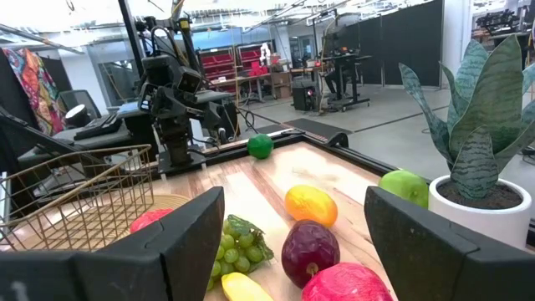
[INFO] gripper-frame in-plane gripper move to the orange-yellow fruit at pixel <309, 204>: right by 4.6 centimetres; down by 15.3 centimetres
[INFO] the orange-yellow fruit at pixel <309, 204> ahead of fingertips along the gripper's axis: 24.8 centimetres
